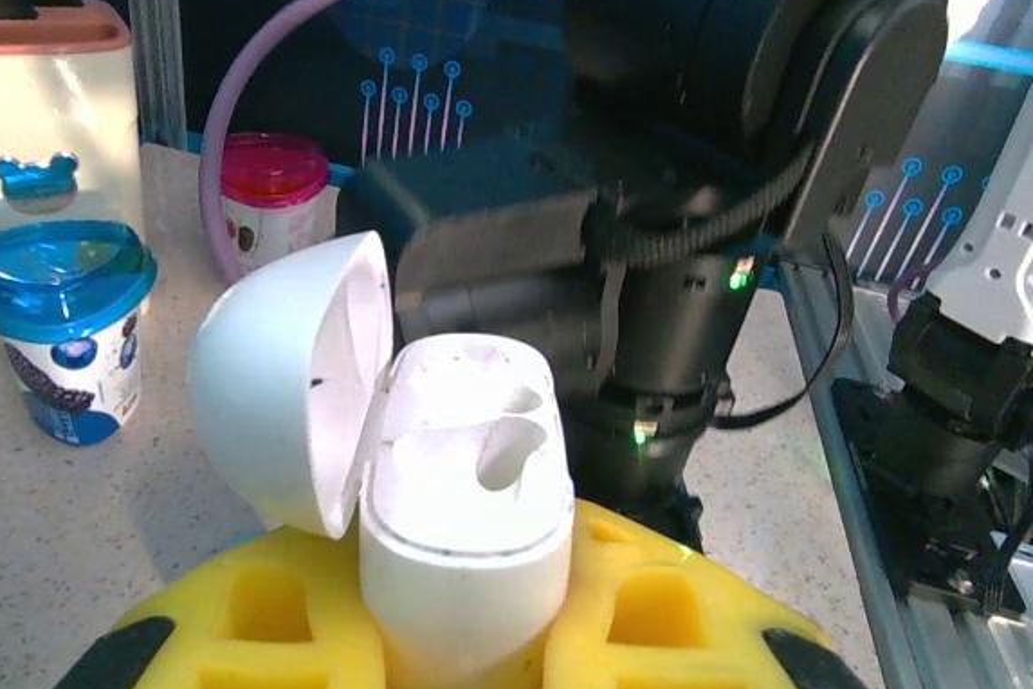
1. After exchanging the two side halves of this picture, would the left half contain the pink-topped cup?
no
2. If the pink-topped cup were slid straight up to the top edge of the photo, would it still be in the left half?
yes
